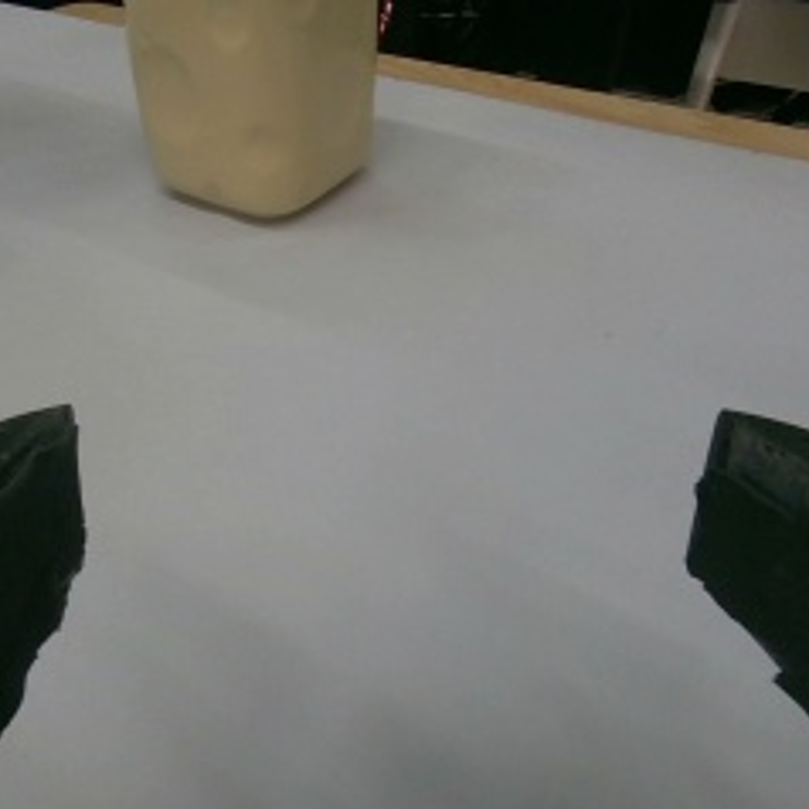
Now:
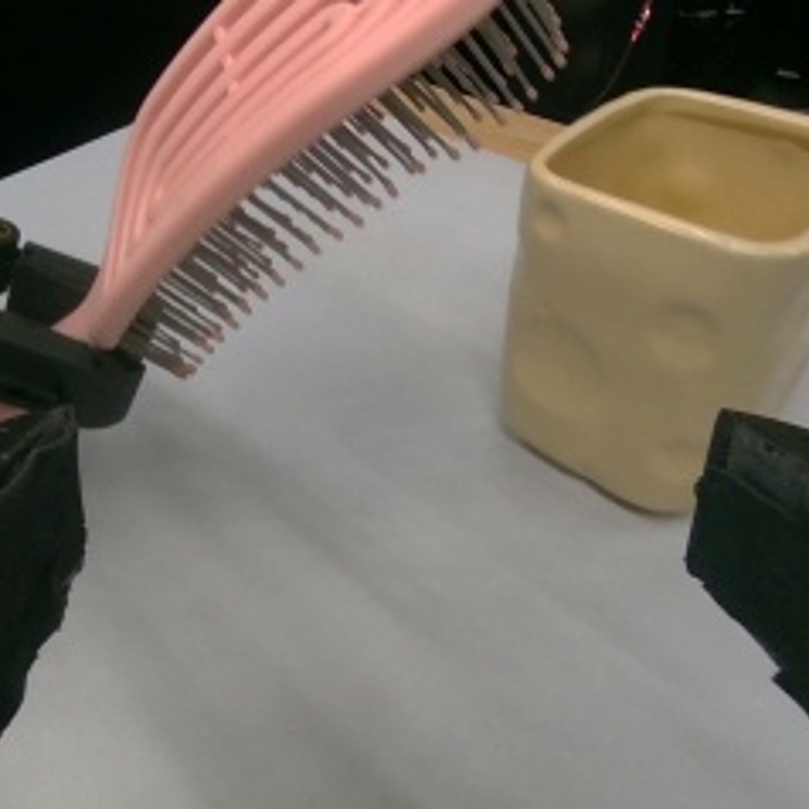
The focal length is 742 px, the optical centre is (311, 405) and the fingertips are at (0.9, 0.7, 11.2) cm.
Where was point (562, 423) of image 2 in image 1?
[185, 151]
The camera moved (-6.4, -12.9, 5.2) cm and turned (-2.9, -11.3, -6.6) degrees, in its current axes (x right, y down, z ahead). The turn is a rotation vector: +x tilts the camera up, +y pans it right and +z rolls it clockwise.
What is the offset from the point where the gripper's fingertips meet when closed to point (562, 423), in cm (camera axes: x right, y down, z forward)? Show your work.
Same point in image 1: (185, 151)
Lens distortion: small
With the camera's turn undone = (185, 151) rotated by (2.9, 11.3, 6.6) degrees = (364, 106)
Disparity in y = 106 - 423 = -317 px
Pixels from centre = 106 - 405 = -299 px
Depth = (focal length * move down - pixels from centre * move ahead) / disparity = (742 * (-12.9) - (-299) * 5.2) / (-317) = (-9571.8 - (-1554.8)) / (-317) = -8017 / (-317) = 25.3 cm
Right of the camera = (x - centre x) * depth / focal length = (562 - 311) * 25.3 / 742 = 8.6 cm
Down from the camera = (y - centre y) * depth / focal length = (423 - 405) * 25.3 / 742 = 0.6 cm
Offset = (right, down, depth) - fingertips = (8.6, 0.6, 25.3) - (0.9, 0.7, 11.2) = (7.7, -0.1, 14.1) cm
Is that point where the fingertips would close? no
